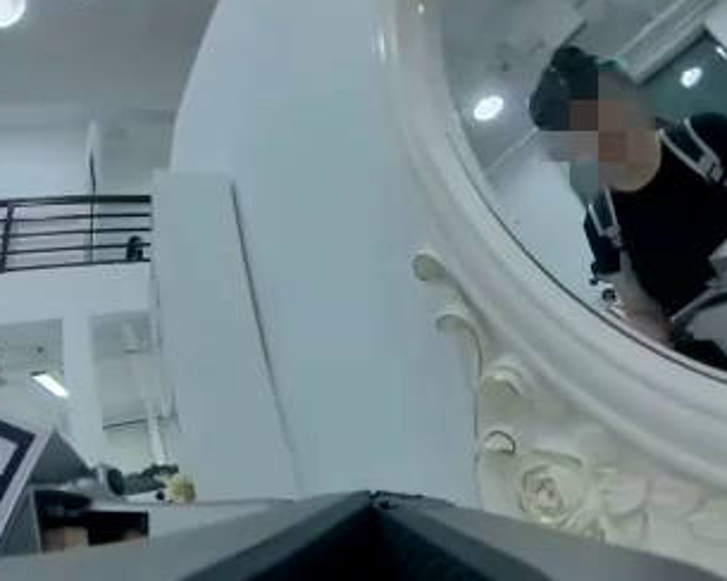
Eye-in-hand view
Q1. Depth estimate for point (294,25), please. [centimetres]
A1. I'd estimate 72.1 centimeters.

Q2. If you measured straight from point (365,355) to point (129,41) with a ruler, what would you get? [centimetres]
A2. Roughly 496.6 centimeters in a straight line.

Q3. Report the depth difference of point (263,13) with respect to point (320,170). [centimetres]
A3. Estimated 26.1 centimeters.

Q4. Does point (277,129) lie farther from the camera than point (98,91)?
A4. no

